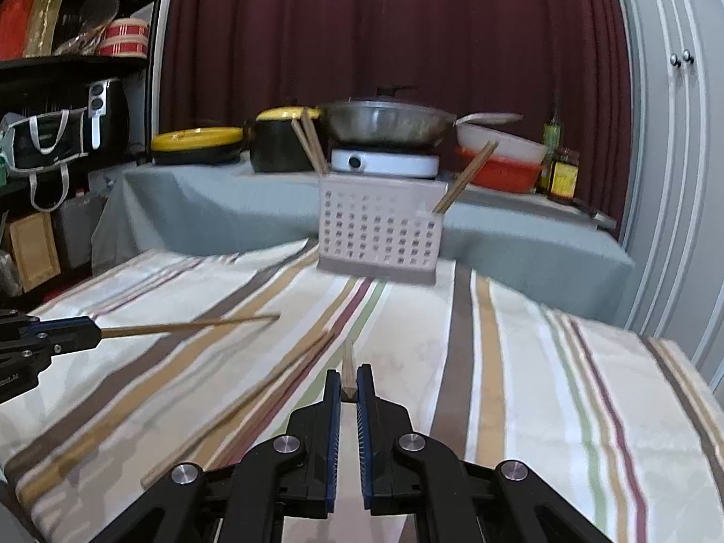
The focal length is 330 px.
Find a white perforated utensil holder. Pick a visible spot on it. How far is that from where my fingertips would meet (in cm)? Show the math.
Where the fingertips would meet: at (349, 388), depth ~ 12.9 cm
White perforated utensil holder: at (379, 228), depth ~ 46.7 cm
Ahead = object depth - fingertip depth = 46.7 - 12.9 = 33.8 cm
Right of the fingertips ~ 4.6 cm
Down from the fingertips ~ -13.7 cm
Total distance = sqrt(ahead**2 + right**2 + down**2) = sqrt(33.8**2 + 4.6**2 + (-13.7)**2) = 36.8 cm
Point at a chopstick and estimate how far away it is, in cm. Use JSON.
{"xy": [475, 165], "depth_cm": 36.2}
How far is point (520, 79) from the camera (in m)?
0.782
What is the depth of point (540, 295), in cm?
54.2
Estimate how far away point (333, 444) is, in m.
0.085
